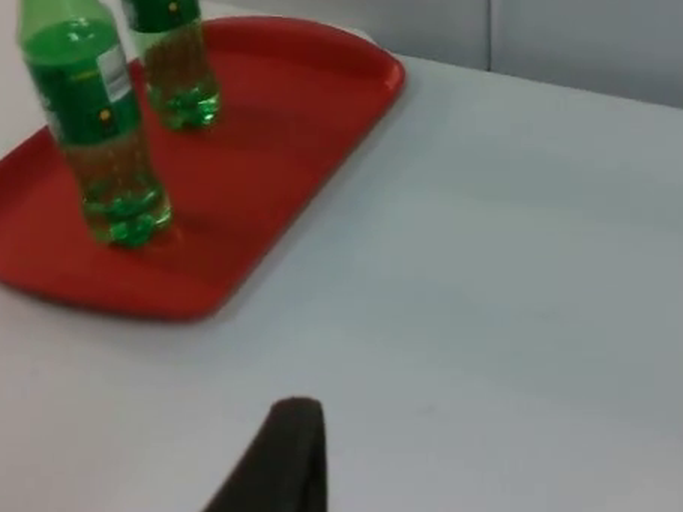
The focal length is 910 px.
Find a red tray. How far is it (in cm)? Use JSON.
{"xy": [308, 86], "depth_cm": 83.1}
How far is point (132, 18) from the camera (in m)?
0.718
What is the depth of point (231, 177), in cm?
72.8
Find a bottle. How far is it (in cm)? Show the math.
Pixel: (68, 36)
Edges: (37, 90), (123, 59)
Span in the image = √((123 − 37)² + (90 − 59)²) = 91 px
Physical span ≈ 5.7 cm
Distance = focal length × physical span / span in the image = 910 × 5.7 / 91 = 57.0 cm
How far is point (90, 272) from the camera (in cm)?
65.0
